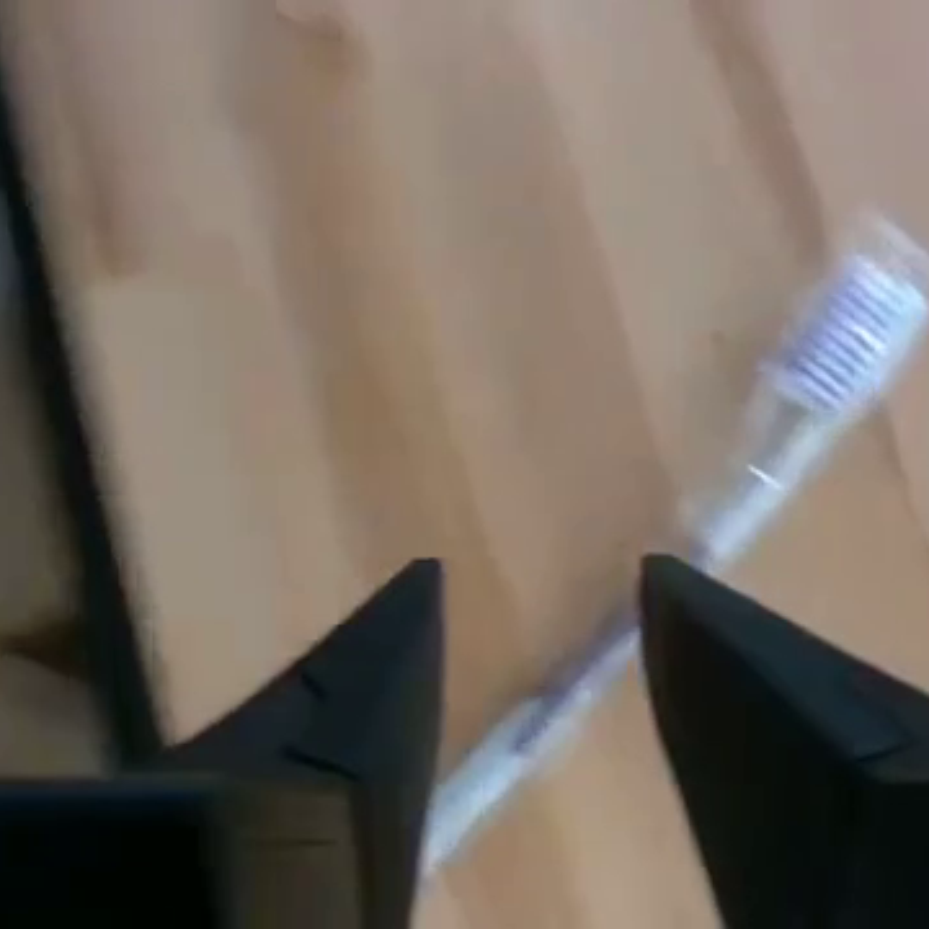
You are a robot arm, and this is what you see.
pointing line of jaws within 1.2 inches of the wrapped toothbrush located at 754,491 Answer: No.
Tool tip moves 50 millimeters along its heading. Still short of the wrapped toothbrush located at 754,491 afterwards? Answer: Yes.
